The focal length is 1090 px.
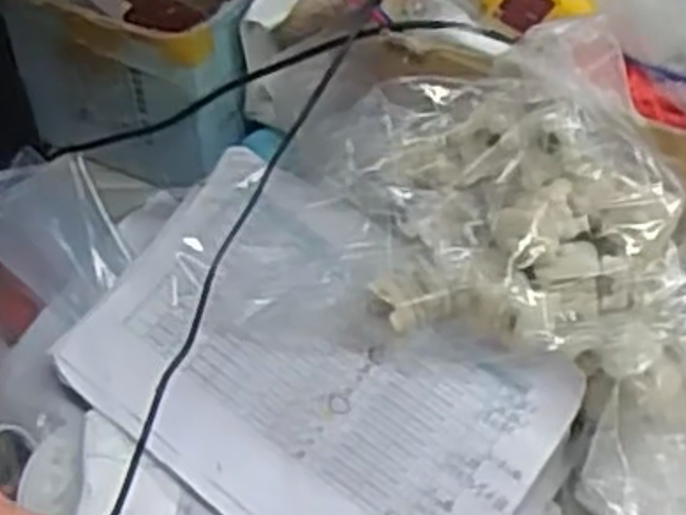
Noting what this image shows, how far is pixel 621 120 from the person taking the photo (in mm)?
707

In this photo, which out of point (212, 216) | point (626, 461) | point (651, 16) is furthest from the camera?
point (651, 16)

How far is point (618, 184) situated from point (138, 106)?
1.266ft

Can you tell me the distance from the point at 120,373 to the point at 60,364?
1.56 inches

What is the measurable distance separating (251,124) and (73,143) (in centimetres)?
16.6

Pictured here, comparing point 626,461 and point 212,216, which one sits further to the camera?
point 212,216

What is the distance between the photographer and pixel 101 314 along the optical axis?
0.729m

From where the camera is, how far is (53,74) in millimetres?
887

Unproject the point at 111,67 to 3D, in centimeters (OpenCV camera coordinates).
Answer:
(-17.9, -14.7, 83.9)

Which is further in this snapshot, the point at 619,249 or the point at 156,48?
the point at 156,48

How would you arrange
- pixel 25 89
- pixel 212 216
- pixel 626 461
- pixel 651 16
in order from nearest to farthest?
pixel 626 461 < pixel 212 216 < pixel 651 16 < pixel 25 89

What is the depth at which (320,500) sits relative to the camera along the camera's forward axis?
69.9cm

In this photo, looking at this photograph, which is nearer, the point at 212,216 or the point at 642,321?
the point at 642,321

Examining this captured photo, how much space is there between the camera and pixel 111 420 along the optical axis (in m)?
0.690

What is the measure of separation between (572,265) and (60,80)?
1.462 ft

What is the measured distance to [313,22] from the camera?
0.859m

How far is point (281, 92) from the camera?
0.903 meters

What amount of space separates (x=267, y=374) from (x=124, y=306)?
0.108 meters

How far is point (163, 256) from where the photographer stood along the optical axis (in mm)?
753

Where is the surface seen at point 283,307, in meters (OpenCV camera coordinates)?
(-0.040, 0.034, 0.727)

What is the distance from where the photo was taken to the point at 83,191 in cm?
80.9

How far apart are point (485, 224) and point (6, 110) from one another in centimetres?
48.7

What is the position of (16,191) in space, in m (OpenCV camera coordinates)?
(-0.240, -0.049, 0.794)
